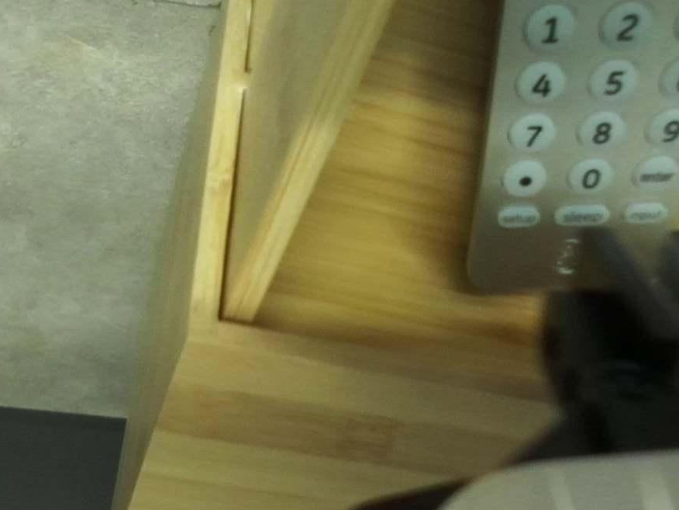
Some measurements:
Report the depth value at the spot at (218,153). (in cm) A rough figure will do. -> About 19 centimeters.
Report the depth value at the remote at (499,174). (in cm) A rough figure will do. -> About 18 centimeters.
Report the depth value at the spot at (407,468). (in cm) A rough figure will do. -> About 20 centimeters.
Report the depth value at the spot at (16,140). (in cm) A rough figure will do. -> About 33 centimeters.
